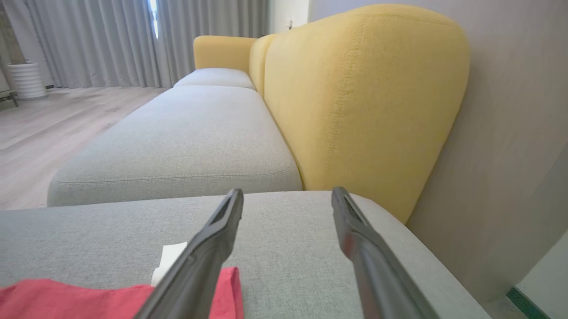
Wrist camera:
Estimate the distance between the camera and point (289, 171). Answer in cm. A rough figure will do. Write numbers in words.

fifty-three centimetres

Give an estimate of the distance between point (128, 31) and point (376, 123). Answer in cm. A rough figure will do. Write numbers in words.

three hundred fifty-nine centimetres

Roughly how far is point (285, 199) from point (289, 171) in the actual scene in cm? A rough figure will do. Write numbers in words.

eighteen centimetres

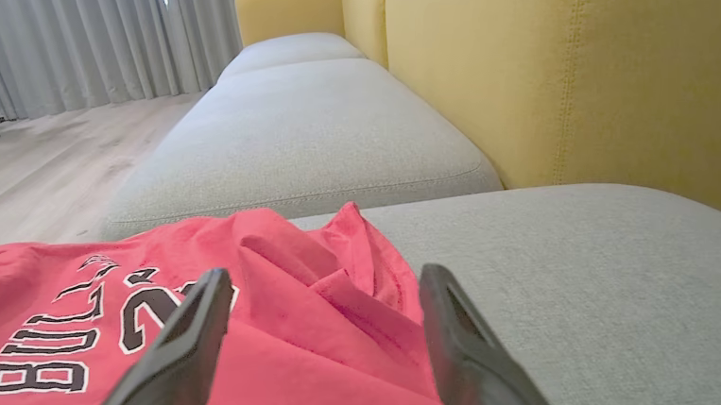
Estimate the distance between the camera and point (143, 266). Answer in cm. A rough figure will do. Write numbers in words.

thirty-three centimetres

Give an estimate of the distance between point (523, 82) and point (515, 254). Answer in cm. A rough figure will do. Write numbers in words.

thirty-four centimetres

Roughly how far is point (177, 332) from point (289, 368) in the actual scene in cm? A rough figure will do. Write numbers in words.

thirteen centimetres

